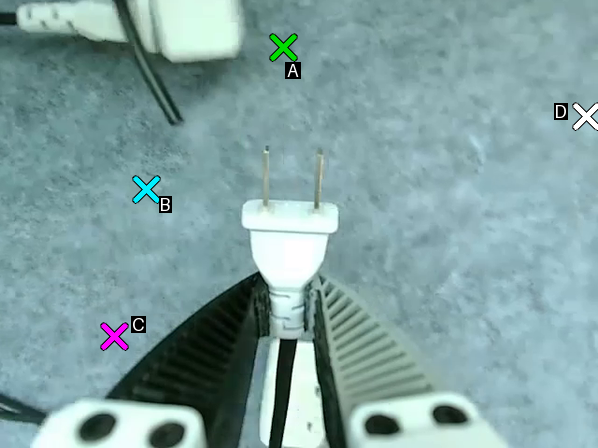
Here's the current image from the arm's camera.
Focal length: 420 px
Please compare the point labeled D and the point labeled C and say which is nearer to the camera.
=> The point labeled D.
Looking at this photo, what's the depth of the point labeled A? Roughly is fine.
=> 6 inches.
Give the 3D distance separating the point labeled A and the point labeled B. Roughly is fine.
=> 3 inches.
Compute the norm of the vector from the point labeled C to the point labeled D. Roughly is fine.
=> 8 inches.
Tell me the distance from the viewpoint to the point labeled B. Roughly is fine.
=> 6 inches.
